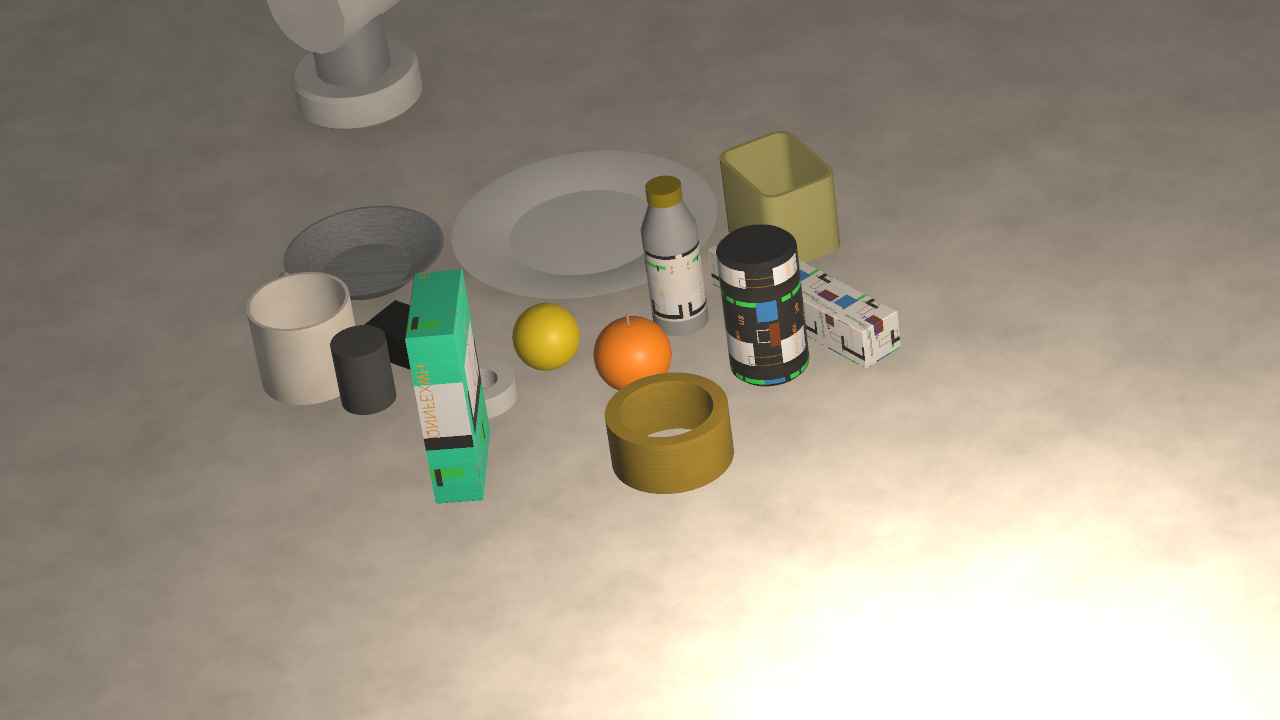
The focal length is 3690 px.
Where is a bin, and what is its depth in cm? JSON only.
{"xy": [782, 191], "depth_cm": 325.3}
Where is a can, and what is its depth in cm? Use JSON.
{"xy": [763, 304], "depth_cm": 298.9}
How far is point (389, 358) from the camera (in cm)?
307.2
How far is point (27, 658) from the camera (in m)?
2.86
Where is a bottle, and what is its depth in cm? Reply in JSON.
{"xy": [673, 259], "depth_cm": 307.1}
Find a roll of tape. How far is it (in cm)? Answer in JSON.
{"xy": [675, 453], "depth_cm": 291.4}
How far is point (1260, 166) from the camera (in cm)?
322.5
